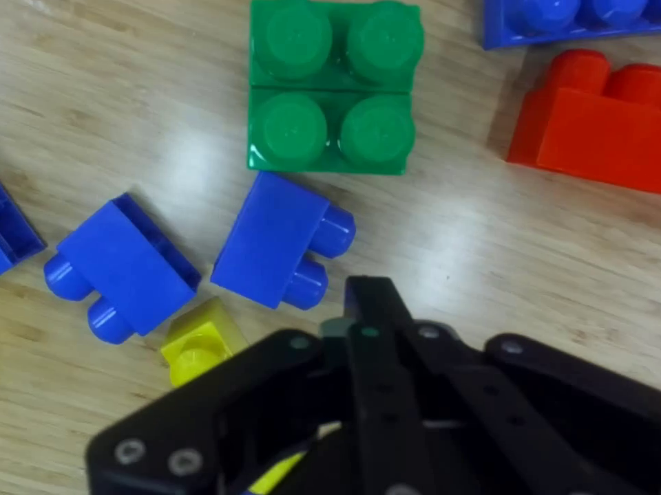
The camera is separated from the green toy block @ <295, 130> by 17.3 centimeters.
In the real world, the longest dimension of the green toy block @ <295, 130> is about 5.8 centimeters.
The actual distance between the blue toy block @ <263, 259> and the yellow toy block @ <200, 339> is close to 5.0 centimeters.
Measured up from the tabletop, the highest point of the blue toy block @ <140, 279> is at 3.2 centimeters.
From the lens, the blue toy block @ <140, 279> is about 25.2 centimeters away.
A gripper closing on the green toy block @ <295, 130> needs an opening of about 2.9 centimeters.
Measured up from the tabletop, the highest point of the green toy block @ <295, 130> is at 10.0 centimeters.
